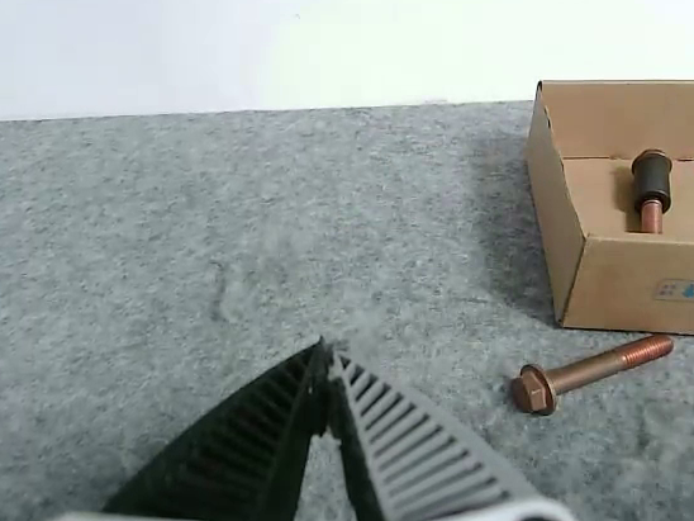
In this image, the depth of the surface at (626, 273) is roughly 22.6 centimetres.
Measured from the camera, the surface at (85, 285) is 30.1 centimetres away.
Of the surface at (229, 316) and the surface at (374, 496), the shallower in depth is the surface at (374, 496).
The surface at (309, 336) appears at a camera distance of 26.1 centimetres.
From where the picture was taken, the surface at (195, 377) is about 24.8 centimetres away.
Along the camera's viewing axis, the surface at (624, 119) is 33.6 centimetres out.
